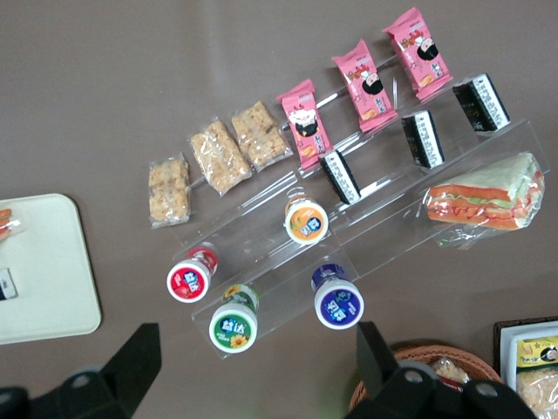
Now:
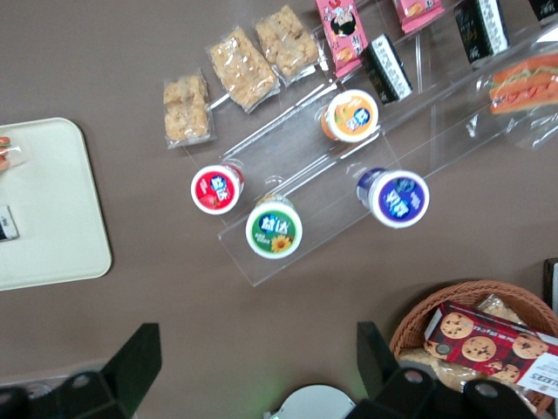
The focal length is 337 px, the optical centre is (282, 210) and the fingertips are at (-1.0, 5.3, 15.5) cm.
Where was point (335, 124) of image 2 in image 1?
[290, 230]
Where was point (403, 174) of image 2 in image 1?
[341, 287]
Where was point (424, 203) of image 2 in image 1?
[359, 310]
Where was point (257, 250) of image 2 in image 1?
[219, 345]
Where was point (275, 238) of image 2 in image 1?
[234, 337]
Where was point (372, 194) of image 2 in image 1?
[316, 301]
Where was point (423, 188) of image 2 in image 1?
[358, 298]
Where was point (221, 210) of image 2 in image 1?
[193, 299]
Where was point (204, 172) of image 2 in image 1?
[178, 268]
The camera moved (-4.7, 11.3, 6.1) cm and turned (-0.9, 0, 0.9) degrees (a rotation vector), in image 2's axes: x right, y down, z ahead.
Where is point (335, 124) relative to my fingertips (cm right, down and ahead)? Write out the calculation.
In image 1: (290, 230)
Lens distortion: small
With the camera's turn undone = (290, 230) rotated by (0.9, 0, -0.9) degrees = (290, 225)
Disparity in y = 225 − 124 = 101 px
Pixels from centre = 225 − 210 = 15 px
Depth = (focal length × move down − pixels from centre × move ahead) ÷ disparity = (337 × 11.3 − 15 × 6.1) ÷ 101 = (3808.1 − 91.5) ÷ 101 = 3716.6 ÷ 101 = 36.8 cm
Right of the camera = (x − centre x) × depth ÷ focal length = (335 − 282) × 36.8 ÷ 337 = 5.8 cm
Down from the camera = (y − centre y) × depth ÷ focal length = (124 − 210) × 36.8 ÷ 337 = -9.4 cm
From the fingertips = (right, down, depth) − fingertips = (5.8, -9.4, 36.8) − (-1.0, 5.3, 15.5) = (6.8, -14.7, 21.3) cm
Would the fingertips close on that exact spot? no
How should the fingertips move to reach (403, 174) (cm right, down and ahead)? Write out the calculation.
In image 1: (341, 287)
Lens distortion: small
With the camera's turn undone = (341, 287) rotated by (0.9, 0, -0.9) degrees = (342, 281)
Disparity in y = 281 − 174 = 107 px
Pixels from centre = 281 − 210 = 71 px
Depth = (focal length × move down − pixels from centre × move ahead) ÷ disparity = (337 × 11.3 − 71 × 6.1) ÷ 107 = (3808.1 − 433.1) ÷ 107 = 3375 ÷ 107 = 31.5 cm
Right of the camera = (x − centre x) × depth ÷ focal length = (403 − 282) × 31.5 ÷ 337 = 11.3 cm
Down from the camera = (y − centre y) × depth ÷ focal length = (174 − 210) × 31.5 ÷ 337 = -3.4 cm
From the fingertips = (right, down, depth) − fingertips = (11.3, -3.4, 31.5) − (-1.0, 5.3, 15.5) = (12.3, -8.7, 16.0) cm
Would the fingertips close on that exact spot? no
